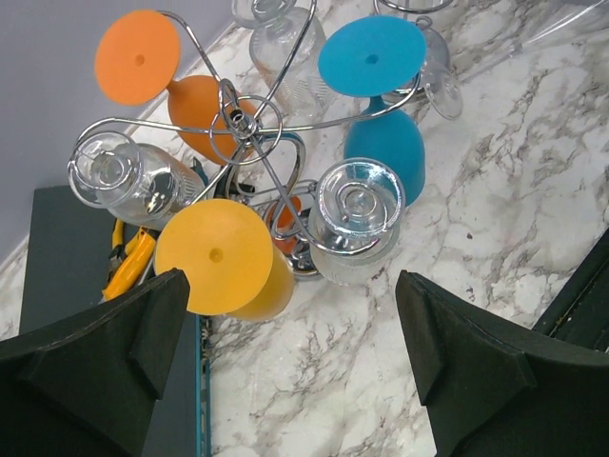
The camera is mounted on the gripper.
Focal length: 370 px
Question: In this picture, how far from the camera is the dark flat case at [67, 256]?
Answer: approx. 58.0 cm

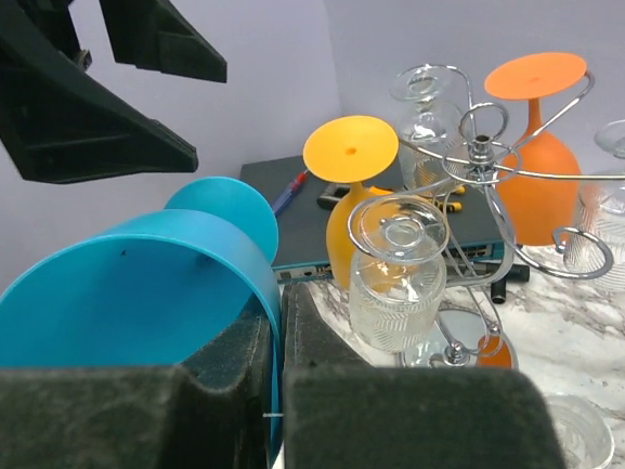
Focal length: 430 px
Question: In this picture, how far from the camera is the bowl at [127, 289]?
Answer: approx. 15.5 cm

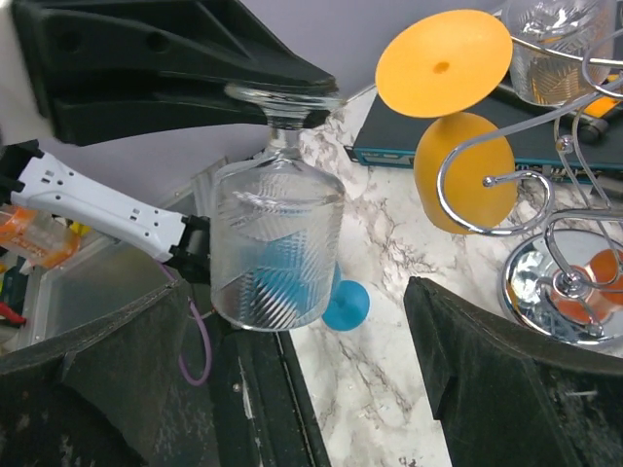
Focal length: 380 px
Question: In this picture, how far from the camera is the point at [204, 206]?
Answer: approx. 77.5 cm

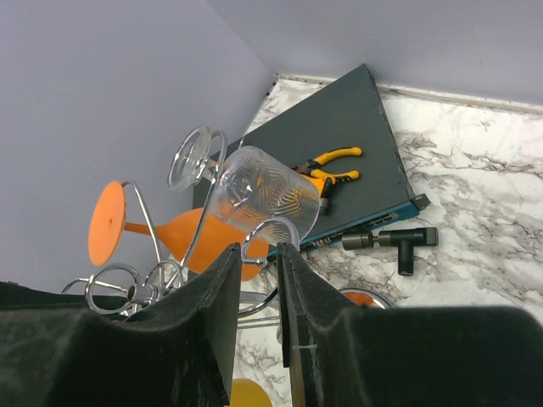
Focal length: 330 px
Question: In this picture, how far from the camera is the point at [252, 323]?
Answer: approx. 57.5 cm

